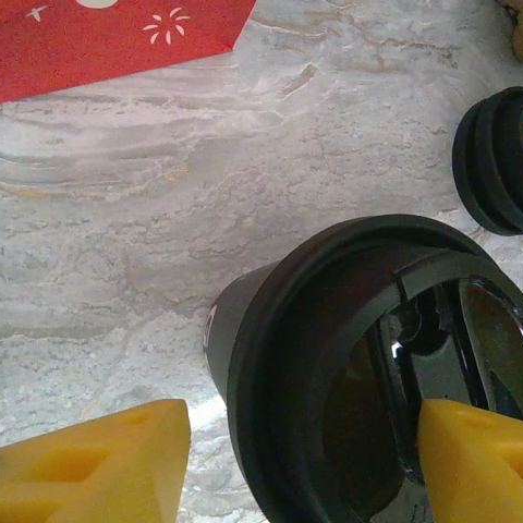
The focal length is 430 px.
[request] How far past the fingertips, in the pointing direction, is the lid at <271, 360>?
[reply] Close to 1.0cm.
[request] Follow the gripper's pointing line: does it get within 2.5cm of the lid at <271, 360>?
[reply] Yes.
